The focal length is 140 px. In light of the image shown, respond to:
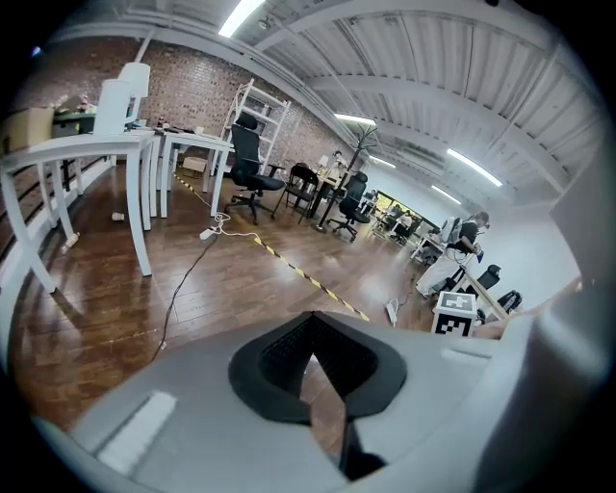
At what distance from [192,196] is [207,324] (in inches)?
65.90

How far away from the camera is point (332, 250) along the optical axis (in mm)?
1923

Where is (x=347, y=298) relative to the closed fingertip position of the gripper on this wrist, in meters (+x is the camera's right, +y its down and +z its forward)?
(0.340, 0.453, 1.138)

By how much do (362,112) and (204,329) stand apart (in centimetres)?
535.4

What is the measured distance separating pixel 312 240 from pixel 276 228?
490 millimetres

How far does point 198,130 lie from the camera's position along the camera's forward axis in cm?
102.3

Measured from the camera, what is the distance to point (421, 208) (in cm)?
469.9

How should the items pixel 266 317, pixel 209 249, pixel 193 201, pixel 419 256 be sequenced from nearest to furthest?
pixel 266 317 < pixel 209 249 < pixel 193 201 < pixel 419 256

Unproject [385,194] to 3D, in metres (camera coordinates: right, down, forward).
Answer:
(3.146, -2.002, 5.478)

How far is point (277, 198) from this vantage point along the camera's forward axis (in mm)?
2720

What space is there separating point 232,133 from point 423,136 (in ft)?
13.824

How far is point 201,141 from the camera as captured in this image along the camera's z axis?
887 millimetres

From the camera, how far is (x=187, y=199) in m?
1.427

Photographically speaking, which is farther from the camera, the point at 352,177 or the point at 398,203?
the point at 398,203

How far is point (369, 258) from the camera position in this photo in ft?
7.329

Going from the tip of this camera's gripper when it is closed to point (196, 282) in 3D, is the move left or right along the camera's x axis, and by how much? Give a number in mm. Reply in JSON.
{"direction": "left", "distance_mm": 711}

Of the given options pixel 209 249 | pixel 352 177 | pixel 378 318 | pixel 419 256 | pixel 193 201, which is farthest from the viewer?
pixel 419 256

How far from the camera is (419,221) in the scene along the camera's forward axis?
455.8 centimetres

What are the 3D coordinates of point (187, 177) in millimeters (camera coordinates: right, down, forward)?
(-2078, -1100, 1922)

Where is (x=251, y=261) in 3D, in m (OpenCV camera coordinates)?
(-0.473, 0.157, 1.138)

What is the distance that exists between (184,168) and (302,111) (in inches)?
138.53

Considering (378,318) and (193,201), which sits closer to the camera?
(378,318)

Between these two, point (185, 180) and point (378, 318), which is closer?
point (378, 318)

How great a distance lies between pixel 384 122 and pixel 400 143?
1065mm

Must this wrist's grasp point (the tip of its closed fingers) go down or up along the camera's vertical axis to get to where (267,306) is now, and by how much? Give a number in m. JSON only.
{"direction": "down", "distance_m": 0.360}

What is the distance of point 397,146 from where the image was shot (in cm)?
388.4

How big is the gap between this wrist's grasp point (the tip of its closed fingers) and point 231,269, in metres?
1.054
